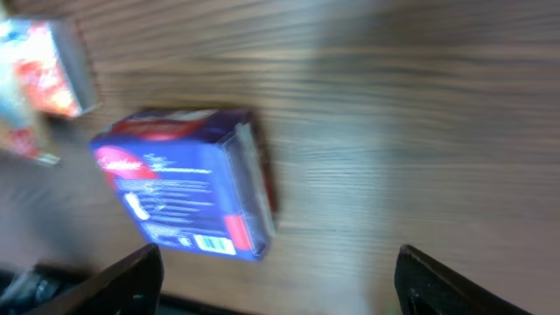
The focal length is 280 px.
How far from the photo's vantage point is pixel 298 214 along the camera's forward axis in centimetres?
27.2

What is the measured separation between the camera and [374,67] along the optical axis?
0.589ft

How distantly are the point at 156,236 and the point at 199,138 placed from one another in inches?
4.83

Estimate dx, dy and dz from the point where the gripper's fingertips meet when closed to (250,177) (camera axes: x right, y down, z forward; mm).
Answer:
(-21, -19, 127)

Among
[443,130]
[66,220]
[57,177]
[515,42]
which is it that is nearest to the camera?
[515,42]

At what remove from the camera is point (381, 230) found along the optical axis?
0.254 metres

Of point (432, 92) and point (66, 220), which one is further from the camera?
point (66, 220)

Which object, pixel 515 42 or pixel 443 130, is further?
pixel 443 130

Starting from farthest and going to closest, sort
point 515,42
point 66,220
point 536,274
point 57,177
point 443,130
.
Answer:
point 66,220 → point 57,177 → point 536,274 → point 443,130 → point 515,42

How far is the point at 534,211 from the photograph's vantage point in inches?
7.96

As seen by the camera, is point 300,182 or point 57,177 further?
point 57,177

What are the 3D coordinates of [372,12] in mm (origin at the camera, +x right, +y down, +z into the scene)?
(55, -83, 163)

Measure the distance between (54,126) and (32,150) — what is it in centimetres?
5.0

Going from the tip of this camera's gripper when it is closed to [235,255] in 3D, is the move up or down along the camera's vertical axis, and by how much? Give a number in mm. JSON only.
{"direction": "down", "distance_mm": 49}

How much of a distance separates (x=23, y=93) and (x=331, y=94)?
0.862 feet

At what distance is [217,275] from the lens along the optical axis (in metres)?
0.381

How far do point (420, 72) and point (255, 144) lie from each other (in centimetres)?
12.9

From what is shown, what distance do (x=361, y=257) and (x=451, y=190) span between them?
0.112 m

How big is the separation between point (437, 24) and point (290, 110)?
10.5 centimetres

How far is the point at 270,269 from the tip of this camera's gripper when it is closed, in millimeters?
262

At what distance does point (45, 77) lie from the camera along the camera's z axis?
8.81 inches

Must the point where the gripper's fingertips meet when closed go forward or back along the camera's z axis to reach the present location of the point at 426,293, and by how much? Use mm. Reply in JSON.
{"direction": "back", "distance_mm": 19}

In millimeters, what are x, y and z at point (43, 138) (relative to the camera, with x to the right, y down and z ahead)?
(-224, -17, 268)

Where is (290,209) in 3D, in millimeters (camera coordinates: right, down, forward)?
(12, 51, 272)

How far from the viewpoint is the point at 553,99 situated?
0.161 metres

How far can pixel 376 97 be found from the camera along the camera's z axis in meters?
0.190

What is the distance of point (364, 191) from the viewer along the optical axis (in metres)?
0.235
